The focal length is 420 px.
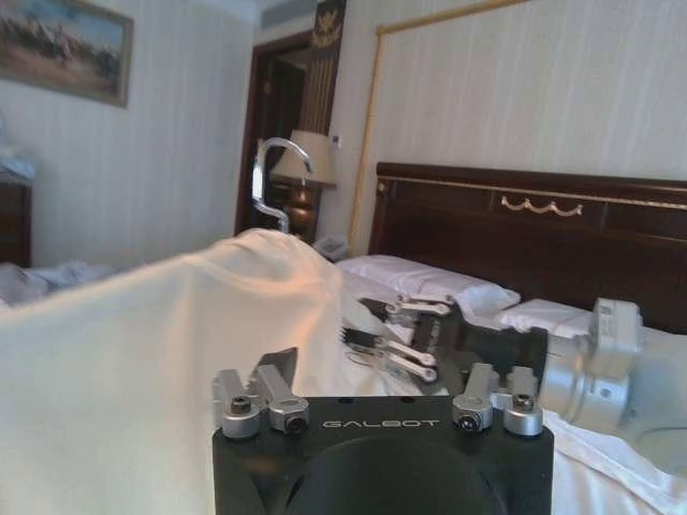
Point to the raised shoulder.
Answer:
(266, 261)

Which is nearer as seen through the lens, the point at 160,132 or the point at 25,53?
the point at 25,53

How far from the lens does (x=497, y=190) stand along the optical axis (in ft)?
6.408

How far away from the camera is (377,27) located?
2549mm

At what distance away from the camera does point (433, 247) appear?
2.219 meters

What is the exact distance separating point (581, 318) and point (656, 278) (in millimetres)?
352

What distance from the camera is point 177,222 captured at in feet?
11.511

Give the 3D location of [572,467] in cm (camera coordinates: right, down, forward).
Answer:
(37.7, 33.8, 69.5)

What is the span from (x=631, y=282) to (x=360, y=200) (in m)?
1.544

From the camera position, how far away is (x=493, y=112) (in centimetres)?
202.2

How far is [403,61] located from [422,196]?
2.681 feet

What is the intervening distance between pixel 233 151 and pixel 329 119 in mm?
1198

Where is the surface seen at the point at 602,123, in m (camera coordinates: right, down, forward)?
(1.035, -0.562, 1.686)

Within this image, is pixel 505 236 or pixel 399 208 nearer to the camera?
pixel 505 236

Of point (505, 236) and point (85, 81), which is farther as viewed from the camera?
point (85, 81)

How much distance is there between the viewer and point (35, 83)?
2693 millimetres

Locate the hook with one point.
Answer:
[259,185]

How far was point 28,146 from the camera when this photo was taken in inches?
107.98

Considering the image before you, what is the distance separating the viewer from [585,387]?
0.309 metres
